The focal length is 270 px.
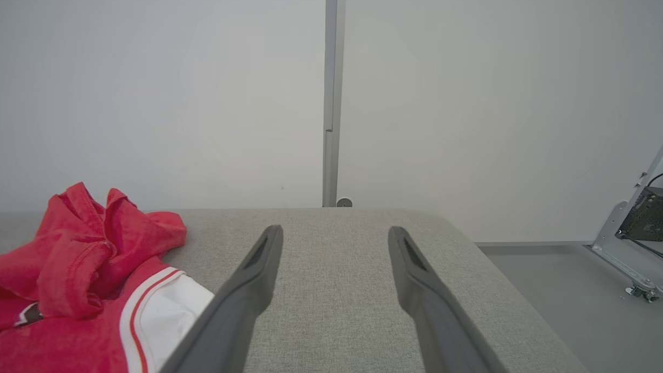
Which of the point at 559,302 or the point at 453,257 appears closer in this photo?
the point at 453,257

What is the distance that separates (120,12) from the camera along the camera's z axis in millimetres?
457

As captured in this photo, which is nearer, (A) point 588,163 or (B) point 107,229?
(B) point 107,229

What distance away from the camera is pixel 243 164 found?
0.62 m

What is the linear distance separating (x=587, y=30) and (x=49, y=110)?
3.913 ft

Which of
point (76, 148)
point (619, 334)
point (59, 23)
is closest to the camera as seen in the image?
point (59, 23)

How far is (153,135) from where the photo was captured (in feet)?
1.86

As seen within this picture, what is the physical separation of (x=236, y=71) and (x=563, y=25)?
73.3 centimetres

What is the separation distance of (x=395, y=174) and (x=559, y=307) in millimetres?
651

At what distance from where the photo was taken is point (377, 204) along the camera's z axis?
0.76 meters

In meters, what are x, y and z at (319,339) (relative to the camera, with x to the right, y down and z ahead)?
(-0.010, 0.136, 0.237)

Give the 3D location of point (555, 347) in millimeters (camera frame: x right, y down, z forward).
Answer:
(220, 158, 252)

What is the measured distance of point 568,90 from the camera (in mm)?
652

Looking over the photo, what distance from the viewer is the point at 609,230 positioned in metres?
0.86

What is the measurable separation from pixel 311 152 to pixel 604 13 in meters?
0.75

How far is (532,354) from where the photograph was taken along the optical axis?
0.24 metres

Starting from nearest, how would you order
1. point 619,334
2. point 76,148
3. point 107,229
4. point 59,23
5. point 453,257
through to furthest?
point 107,229 → point 453,257 → point 59,23 → point 76,148 → point 619,334

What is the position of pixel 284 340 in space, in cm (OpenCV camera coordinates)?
(-4.2, 13.5, 23.4)

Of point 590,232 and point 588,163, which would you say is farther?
point 590,232

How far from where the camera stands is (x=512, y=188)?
0.77 meters

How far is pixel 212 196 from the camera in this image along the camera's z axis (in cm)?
64.7

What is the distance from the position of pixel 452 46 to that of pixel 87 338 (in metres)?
0.74

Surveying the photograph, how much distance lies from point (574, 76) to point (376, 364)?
0.82 metres
